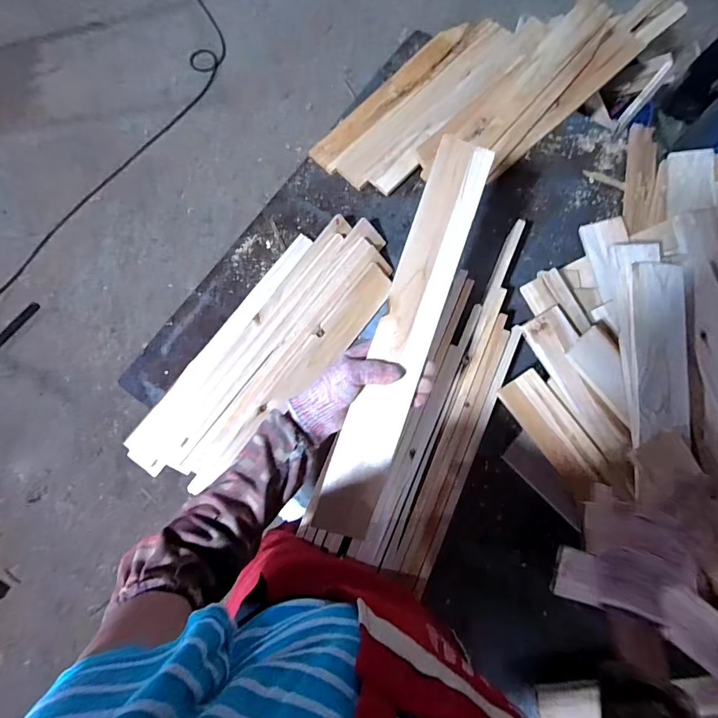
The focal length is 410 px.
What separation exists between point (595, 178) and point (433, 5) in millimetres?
1382

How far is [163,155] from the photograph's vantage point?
1.575 m

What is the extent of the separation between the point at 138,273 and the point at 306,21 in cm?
123.1

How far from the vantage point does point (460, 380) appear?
26.56 inches

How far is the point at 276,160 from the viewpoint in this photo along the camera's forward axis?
157.2 cm

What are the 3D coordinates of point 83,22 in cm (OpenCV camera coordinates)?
(-114.4, -140.0, 168.5)

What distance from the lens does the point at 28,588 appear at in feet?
4.240

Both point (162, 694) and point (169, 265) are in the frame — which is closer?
point (162, 694)

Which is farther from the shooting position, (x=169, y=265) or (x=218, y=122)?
(x=218, y=122)

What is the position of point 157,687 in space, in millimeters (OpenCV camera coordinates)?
(-96, 158, 194)

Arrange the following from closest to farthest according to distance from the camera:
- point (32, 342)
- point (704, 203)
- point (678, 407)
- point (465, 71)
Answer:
1. point (678, 407)
2. point (704, 203)
3. point (465, 71)
4. point (32, 342)

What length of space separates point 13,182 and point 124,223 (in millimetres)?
519

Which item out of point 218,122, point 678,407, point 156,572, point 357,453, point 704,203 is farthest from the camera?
point 218,122

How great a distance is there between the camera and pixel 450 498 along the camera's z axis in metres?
0.632

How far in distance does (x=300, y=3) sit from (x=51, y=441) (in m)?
1.981

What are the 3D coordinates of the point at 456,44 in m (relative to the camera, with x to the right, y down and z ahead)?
(0.211, -0.679, 0.877)

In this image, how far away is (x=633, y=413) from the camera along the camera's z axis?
576 mm

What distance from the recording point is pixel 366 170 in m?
0.815

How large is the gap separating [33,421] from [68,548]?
461mm

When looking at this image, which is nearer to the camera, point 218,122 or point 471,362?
point 471,362

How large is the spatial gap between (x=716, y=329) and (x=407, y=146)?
0.604 meters

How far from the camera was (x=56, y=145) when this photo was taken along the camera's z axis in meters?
1.596

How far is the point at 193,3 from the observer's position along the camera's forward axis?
1710 mm
